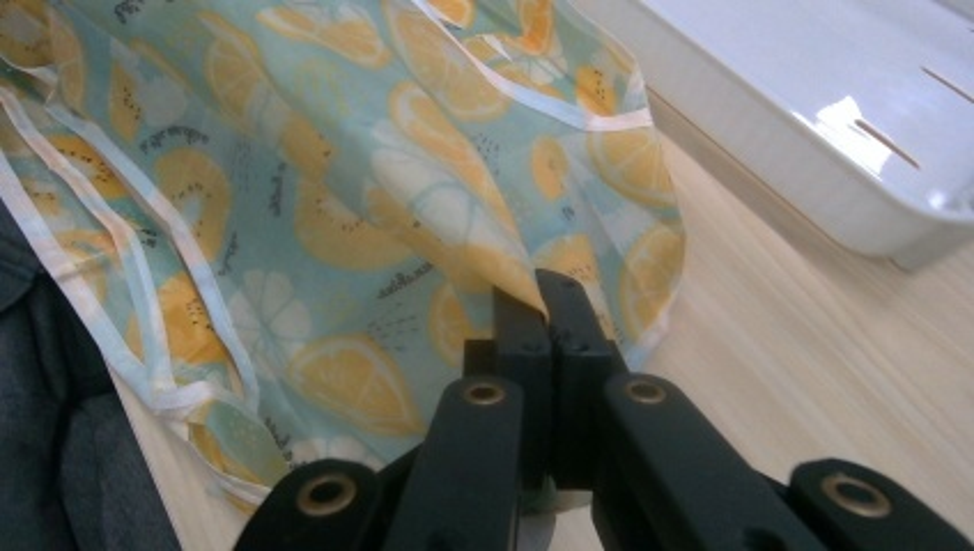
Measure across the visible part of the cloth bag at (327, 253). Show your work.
Actual size ≈ 22.7 cm
Edge pixels: (37, 253), (681, 253)
Size in pixels = 681 - 37 = 644 px
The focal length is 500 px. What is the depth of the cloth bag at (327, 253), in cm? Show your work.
Depth = focal length * actual size / size in pixels = 500 * 22.7 / 644 = 17.6 cm
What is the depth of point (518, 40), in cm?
23.1
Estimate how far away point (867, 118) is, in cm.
24.6
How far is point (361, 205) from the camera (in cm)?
13.0
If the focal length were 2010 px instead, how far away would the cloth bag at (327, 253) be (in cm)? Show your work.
Depth = focal length * actual size / size in pixels = 2010 * 22.7 / 644 = 70.8 cm
